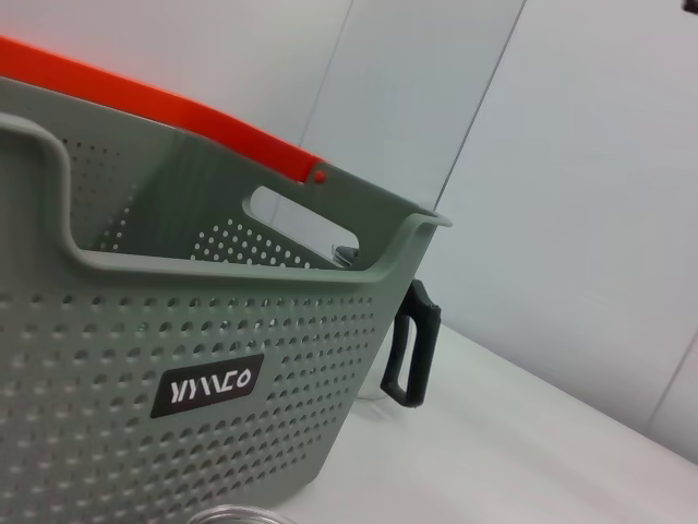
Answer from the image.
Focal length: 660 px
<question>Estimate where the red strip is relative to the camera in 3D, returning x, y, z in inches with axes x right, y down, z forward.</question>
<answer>(-7.8, -5.0, 16.7)</answer>
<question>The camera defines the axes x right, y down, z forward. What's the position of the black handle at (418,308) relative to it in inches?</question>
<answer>(2.6, 1.4, 22.3)</answer>
